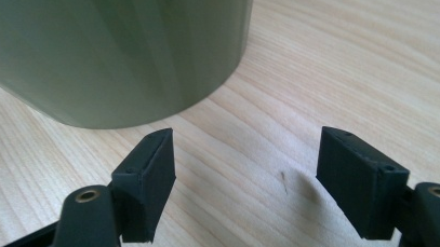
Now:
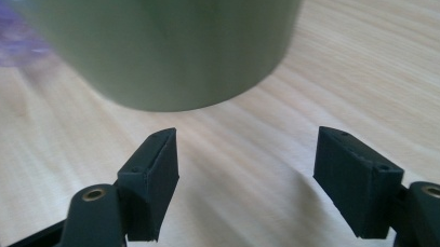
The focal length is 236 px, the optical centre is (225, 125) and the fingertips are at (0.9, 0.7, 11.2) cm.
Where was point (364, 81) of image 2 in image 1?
[319, 90]
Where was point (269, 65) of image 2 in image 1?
[224, 74]
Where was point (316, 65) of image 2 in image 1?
[268, 73]
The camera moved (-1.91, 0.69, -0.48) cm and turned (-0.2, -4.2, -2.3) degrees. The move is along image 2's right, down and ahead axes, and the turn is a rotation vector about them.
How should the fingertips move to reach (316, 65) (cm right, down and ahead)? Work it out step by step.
Same point in image 1: (268, 73)
Lens distortion: small
With the camera's turn undone = (268, 73) rotated by (0.2, 4.2, 2.3) degrees = (288, 73)
Shift in x = 288 − 316 = -28 px
Pixels from centre = 288 − 225 = 63 px
Depth = (focal length × move right − pixels from centre × move ahead) ÷ shift = (236 × (-1.91) − 63 × (-0.48)) ÷ (-28) = (-450.76 − (-30.24)) ÷ (-28) = -420.52 ÷ (-28) = 15.0 cm
Right of the camera = (x − centre x) × depth ÷ focal length = (316 − 225) × 15.0 ÷ 236 = 5.8 cm
Down from the camera = (y − centre y) × depth ÷ focal length = (65 − 125) × 15.0 ÷ 236 = -3.8 cm
Offset = (right, down, depth) − fingertips = (5.8, -3.8, 15.0) − (0.9, 0.7, 11.2) = (4.9, -4.5, 3.8) cm
Would the fingertips close on that exact spot? no
